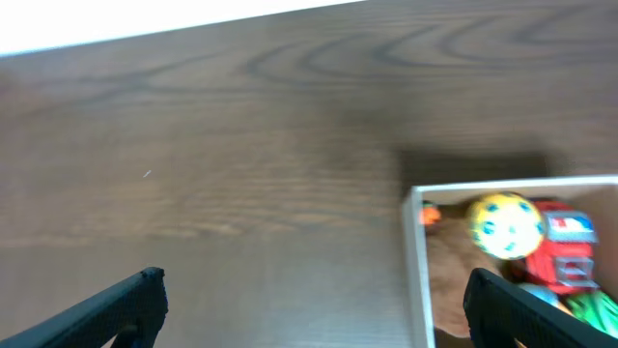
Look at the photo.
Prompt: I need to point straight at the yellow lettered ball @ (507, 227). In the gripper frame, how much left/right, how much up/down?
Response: It's 0.181 meters to the right and 0.098 meters down in the gripper's frame.

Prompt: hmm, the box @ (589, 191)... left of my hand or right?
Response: Right.

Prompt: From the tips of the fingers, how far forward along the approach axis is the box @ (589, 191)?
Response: About 0.197 meters along the axis.

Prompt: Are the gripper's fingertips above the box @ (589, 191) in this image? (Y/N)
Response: N.

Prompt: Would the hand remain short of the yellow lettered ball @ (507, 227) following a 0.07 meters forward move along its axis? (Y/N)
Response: Y.

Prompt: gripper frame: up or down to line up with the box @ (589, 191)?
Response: For pointing at the box @ (589, 191), the required vertical shift in the end effector's frame is down.

